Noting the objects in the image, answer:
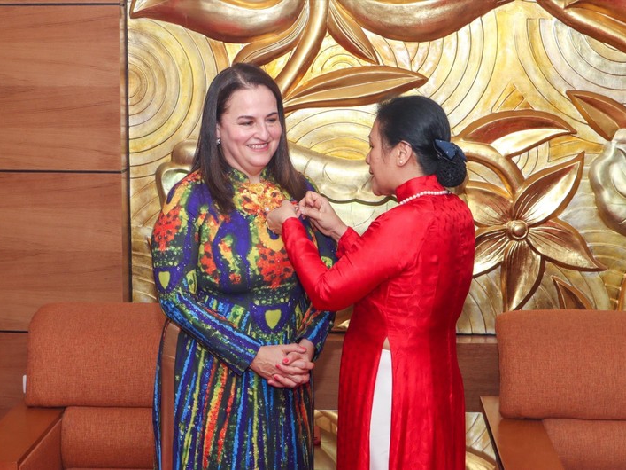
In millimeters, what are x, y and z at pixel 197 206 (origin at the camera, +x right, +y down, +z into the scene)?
(-287, -71, 1931)

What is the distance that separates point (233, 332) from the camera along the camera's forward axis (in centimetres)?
189

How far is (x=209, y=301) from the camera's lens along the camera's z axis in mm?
1969

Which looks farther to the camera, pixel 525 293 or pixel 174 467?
pixel 525 293

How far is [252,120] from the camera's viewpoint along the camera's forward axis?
6.45 ft

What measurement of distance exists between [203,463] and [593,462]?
1.26m

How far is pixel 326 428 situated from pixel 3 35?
1.92 m

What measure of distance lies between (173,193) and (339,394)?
67cm

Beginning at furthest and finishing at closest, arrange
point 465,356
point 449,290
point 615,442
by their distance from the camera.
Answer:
point 465,356, point 615,442, point 449,290

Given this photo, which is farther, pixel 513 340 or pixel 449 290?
pixel 513 340

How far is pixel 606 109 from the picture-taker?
111 inches

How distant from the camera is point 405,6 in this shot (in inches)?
110

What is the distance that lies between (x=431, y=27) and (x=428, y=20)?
0.08ft

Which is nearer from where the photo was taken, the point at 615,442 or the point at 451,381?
the point at 451,381

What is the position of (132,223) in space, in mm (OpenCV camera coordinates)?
(-689, -42, 2974)

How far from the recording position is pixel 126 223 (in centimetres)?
297

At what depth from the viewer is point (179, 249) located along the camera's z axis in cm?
188

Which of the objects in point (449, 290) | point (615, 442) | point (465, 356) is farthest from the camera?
point (465, 356)

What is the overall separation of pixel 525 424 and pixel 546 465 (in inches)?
12.7

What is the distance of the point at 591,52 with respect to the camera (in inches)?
111

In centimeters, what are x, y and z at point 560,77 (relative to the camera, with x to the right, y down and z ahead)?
(90, -57, 283)

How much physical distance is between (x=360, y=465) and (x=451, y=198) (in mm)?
697

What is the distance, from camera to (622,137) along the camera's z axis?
2.83m
